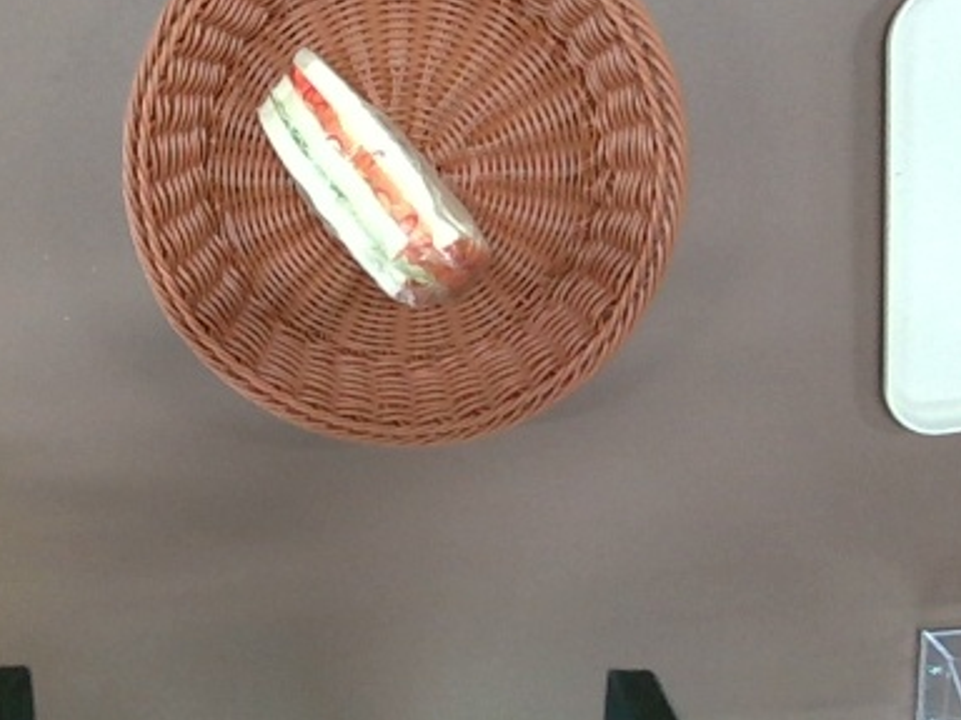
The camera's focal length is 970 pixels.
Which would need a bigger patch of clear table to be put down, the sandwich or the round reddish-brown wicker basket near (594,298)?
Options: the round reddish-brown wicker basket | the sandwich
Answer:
the round reddish-brown wicker basket
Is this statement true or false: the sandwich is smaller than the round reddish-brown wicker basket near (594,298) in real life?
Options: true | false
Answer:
true
